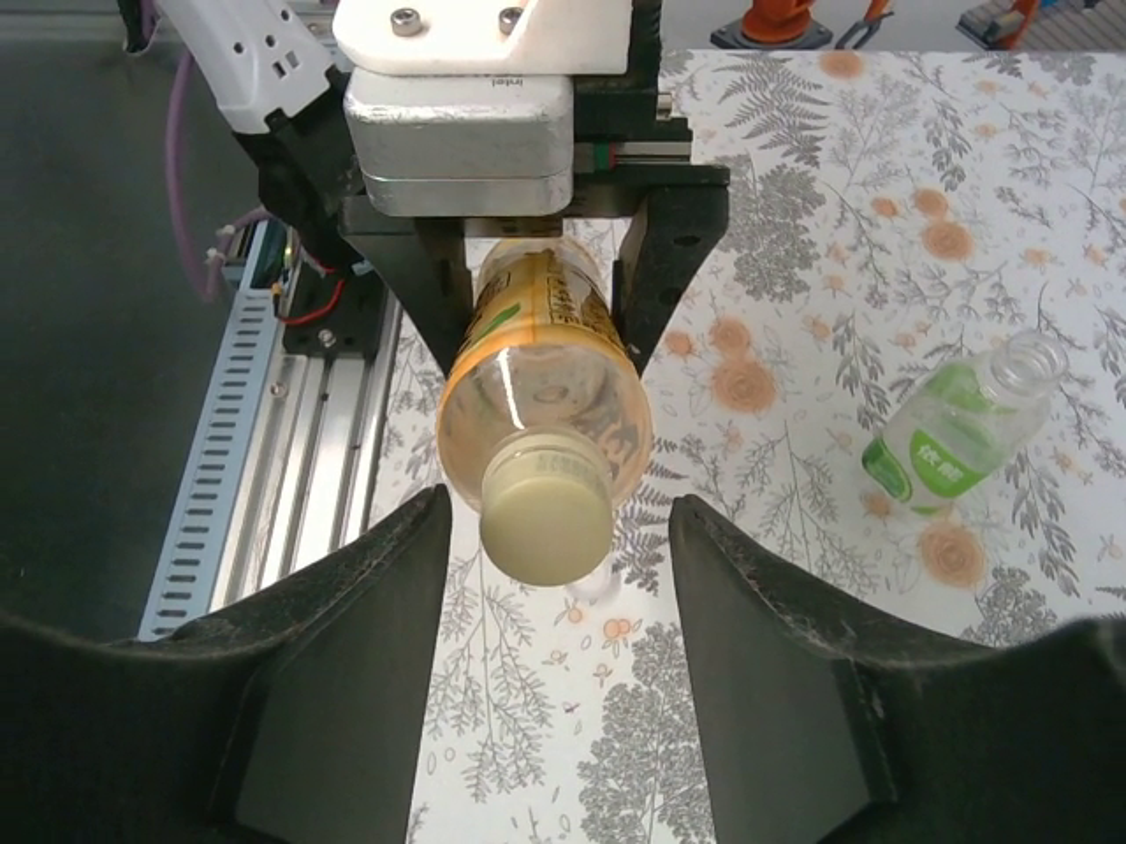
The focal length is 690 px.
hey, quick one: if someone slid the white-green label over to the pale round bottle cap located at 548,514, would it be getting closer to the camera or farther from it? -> closer
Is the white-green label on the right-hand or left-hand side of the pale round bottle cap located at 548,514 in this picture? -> right
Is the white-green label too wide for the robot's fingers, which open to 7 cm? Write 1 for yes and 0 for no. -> 0
